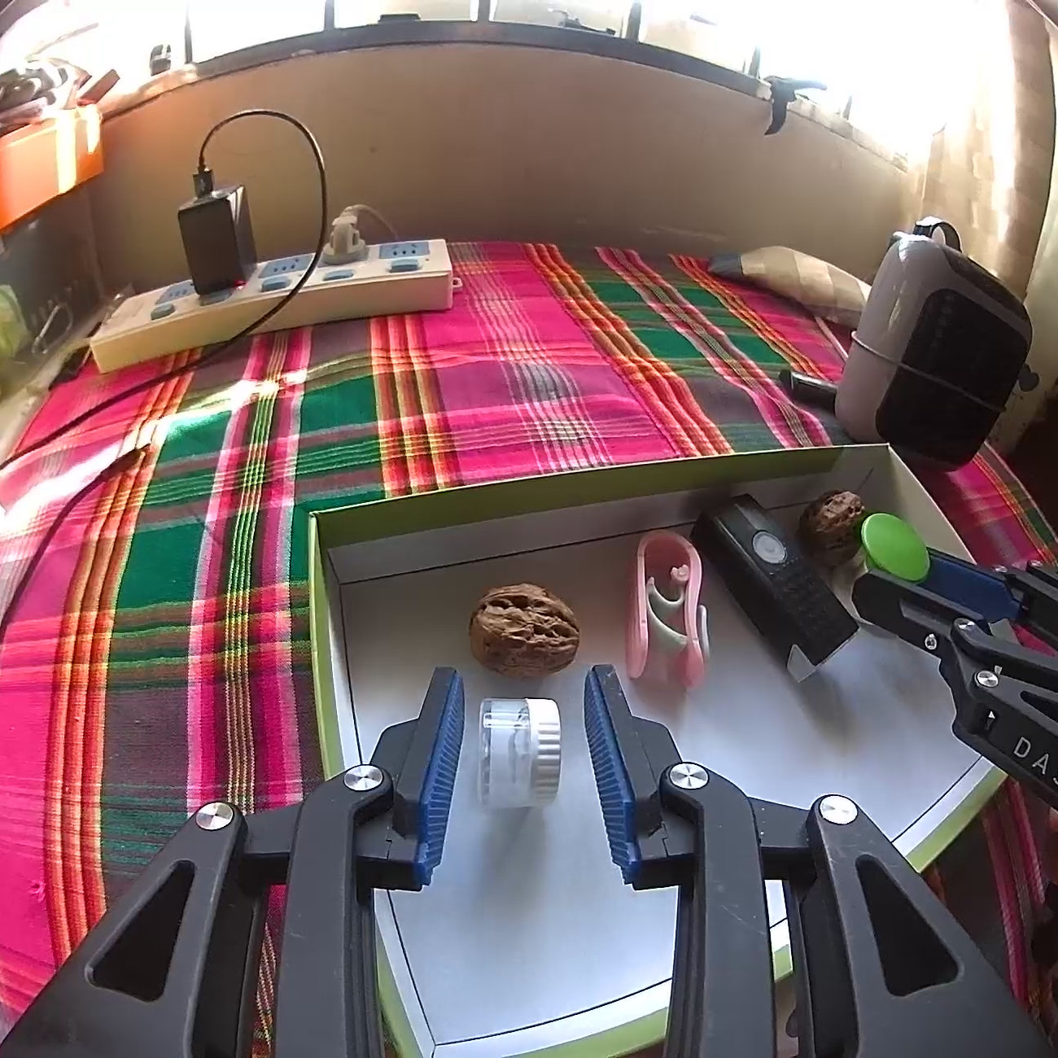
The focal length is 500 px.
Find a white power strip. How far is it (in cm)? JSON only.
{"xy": [273, 293], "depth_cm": 24.5}
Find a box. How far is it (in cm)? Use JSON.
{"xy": [685, 481], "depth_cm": 16.3}
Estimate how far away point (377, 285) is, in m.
0.257
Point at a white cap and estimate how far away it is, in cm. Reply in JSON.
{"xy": [520, 751], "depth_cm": 10.6}
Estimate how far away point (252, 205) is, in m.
0.331
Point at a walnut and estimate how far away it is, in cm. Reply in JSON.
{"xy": [524, 627], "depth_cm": 12.7}
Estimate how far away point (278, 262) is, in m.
0.274
